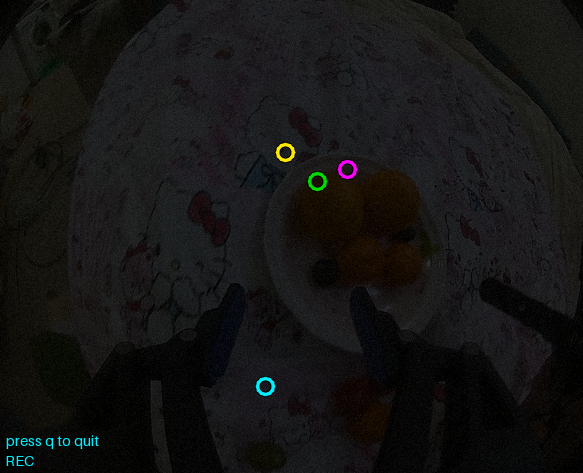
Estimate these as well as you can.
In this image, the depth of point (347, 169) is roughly 23 cm.
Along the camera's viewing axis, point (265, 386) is 16 cm out.
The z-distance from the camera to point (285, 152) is 23 cm.
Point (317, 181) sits 19 cm from the camera.
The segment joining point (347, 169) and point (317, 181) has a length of 7 cm.
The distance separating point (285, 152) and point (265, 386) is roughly 22 cm.
